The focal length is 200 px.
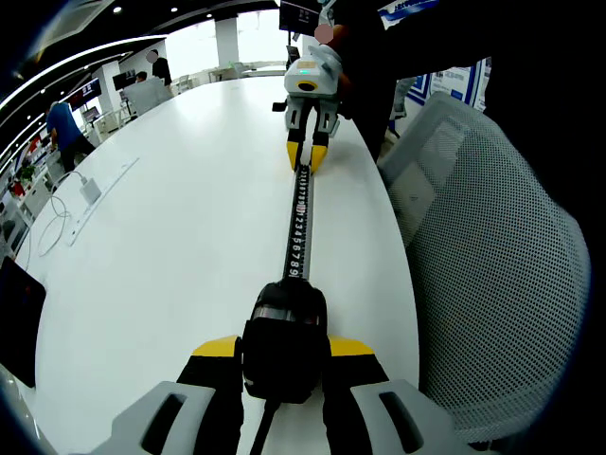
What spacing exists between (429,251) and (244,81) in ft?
4.942

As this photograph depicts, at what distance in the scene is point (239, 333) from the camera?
16.7 centimetres

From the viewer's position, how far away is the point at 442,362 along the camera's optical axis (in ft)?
0.442

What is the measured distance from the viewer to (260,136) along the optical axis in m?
0.409

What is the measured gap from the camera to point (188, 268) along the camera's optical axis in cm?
20.6

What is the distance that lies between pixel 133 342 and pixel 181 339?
0.065 metres

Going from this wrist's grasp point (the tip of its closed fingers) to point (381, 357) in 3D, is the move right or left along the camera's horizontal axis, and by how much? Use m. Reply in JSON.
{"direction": "right", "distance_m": 0.080}

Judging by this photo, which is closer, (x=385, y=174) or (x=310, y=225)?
(x=310, y=225)

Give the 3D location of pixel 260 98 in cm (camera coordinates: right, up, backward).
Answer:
(-12.9, 58.8, -68.3)

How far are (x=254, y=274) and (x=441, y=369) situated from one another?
0.227m

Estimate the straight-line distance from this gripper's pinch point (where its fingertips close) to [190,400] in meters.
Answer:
0.079

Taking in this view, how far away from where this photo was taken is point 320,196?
282mm

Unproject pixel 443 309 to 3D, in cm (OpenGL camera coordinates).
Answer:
(16.8, -7.7, -16.8)

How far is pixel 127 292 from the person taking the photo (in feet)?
0.591

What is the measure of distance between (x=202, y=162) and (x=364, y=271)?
340mm

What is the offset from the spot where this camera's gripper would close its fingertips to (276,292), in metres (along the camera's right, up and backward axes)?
(-0.012, 0.030, 0.009)

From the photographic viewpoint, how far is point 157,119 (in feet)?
2.052

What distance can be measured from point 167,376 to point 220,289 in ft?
0.361

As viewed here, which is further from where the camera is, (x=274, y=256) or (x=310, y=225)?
(x=310, y=225)

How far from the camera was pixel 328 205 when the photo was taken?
270 mm

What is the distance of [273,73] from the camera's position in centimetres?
202.7

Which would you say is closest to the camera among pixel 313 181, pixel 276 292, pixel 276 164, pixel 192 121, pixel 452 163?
pixel 276 292

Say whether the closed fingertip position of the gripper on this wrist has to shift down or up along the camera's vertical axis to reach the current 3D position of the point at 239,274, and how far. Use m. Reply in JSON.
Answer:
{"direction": "up", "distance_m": 0.022}

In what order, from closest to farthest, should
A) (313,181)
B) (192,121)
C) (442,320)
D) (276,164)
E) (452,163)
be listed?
1. (442,320)
2. (452,163)
3. (313,181)
4. (276,164)
5. (192,121)

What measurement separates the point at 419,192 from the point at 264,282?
0.858 feet

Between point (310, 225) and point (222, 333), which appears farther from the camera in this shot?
point (310, 225)

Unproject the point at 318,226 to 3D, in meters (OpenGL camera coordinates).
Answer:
(0.033, 0.017, -0.248)
